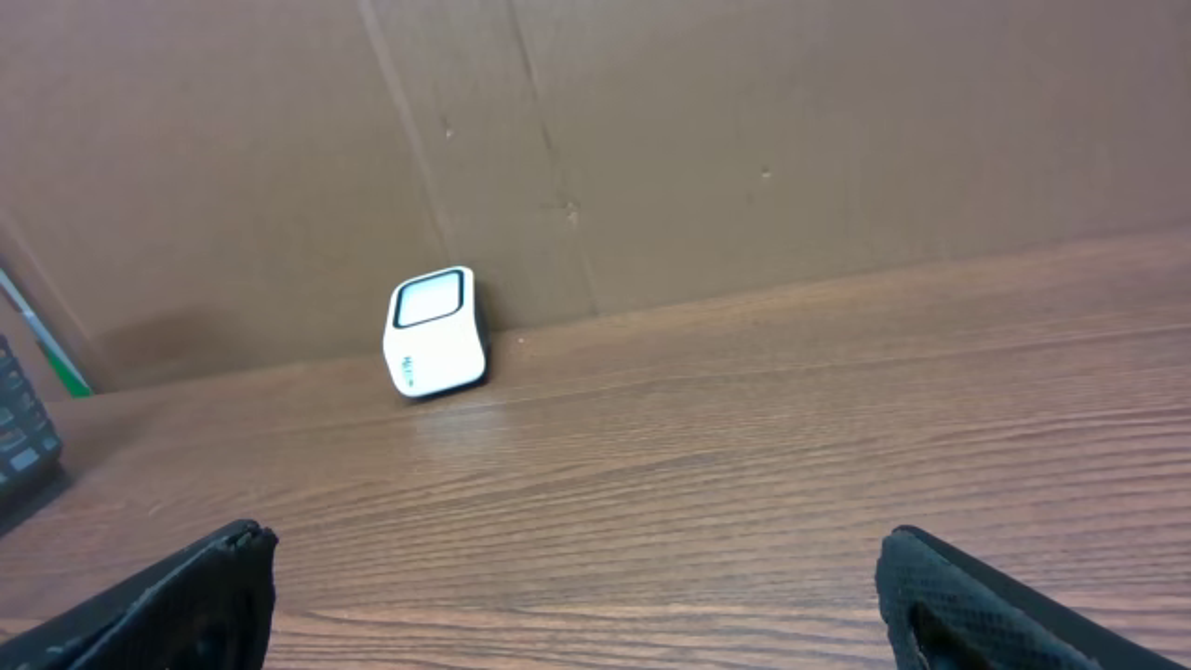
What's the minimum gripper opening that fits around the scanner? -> ~0.094 metres
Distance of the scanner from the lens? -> ~0.555 metres
